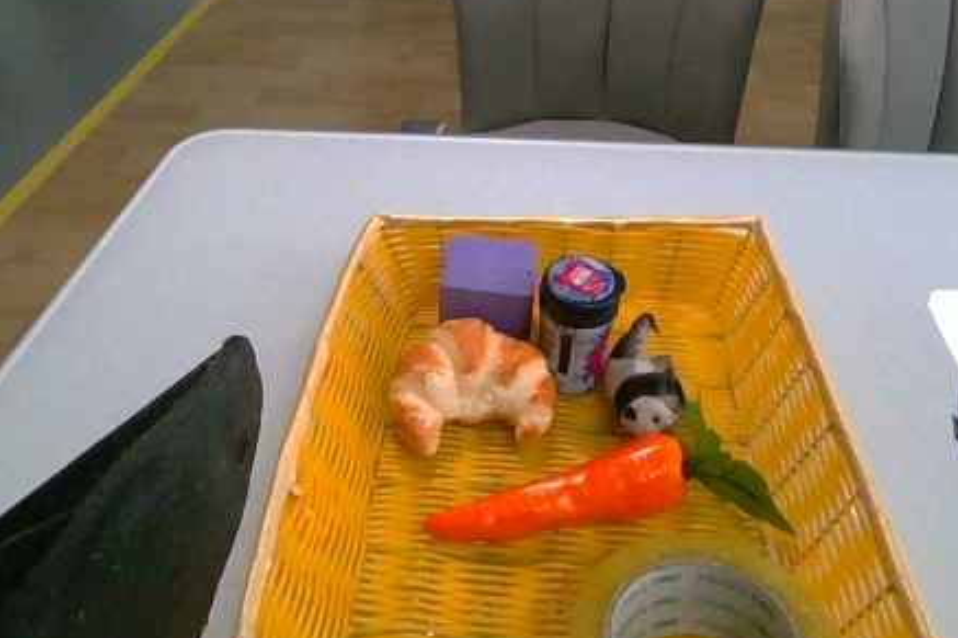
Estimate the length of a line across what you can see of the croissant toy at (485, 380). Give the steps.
Physical size ≈ 9.5 cm
Endpoints: (388, 394), (549, 372)
Apparent size = √((549 - 388)² + (394 - 372)²) = 162 px
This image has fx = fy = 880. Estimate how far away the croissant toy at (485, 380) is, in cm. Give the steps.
Depth = focal length · physical size / apparent size = 880 · 9.5 / 162 = 51.6 cm
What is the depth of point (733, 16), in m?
1.186
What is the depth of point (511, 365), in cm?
51.8
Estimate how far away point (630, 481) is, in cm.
45.8
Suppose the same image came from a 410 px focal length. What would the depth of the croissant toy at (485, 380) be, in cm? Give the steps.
Depth = focal length · physical size / apparent size = 410 · 9.5 / 162 = 24.0 cm
